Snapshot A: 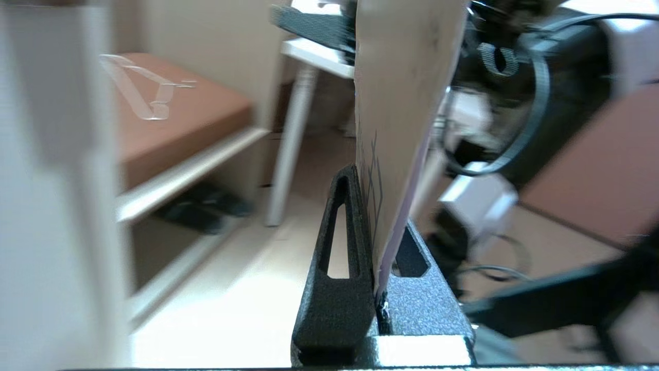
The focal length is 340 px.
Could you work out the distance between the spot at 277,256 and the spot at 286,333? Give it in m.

Approximately 0.30 m.

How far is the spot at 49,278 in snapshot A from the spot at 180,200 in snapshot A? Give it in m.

Approximately 0.80 m.

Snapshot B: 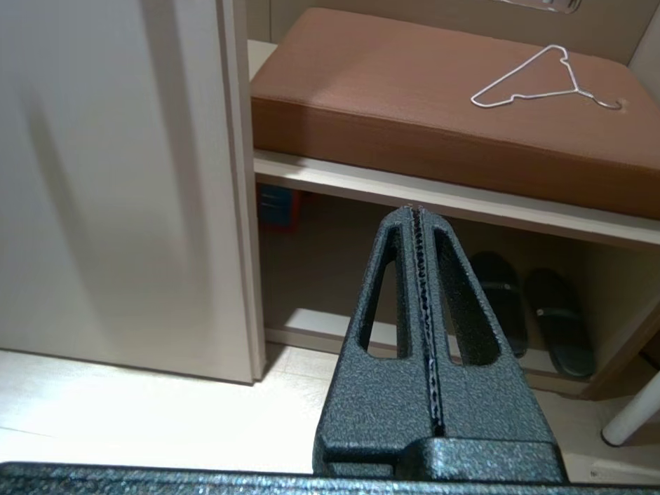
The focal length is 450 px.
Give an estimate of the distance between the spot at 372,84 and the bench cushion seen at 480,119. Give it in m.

Approximately 0.17 m.

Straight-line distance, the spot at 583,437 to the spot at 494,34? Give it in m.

Approximately 0.84 m.

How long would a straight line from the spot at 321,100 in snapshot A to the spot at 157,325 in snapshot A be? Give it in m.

Approximately 1.47 m.

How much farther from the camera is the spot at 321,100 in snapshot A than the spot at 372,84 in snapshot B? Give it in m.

1.31 m.

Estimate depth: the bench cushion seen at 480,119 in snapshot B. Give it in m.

Approximately 0.64 m.

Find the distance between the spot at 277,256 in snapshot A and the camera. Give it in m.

Approximately 1.28 m.

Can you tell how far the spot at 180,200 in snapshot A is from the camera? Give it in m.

Approximately 1.21 m.

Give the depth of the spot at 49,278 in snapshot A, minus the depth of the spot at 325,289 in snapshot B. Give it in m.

-0.56 m.

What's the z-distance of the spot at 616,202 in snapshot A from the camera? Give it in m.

Approximately 2.02 m.

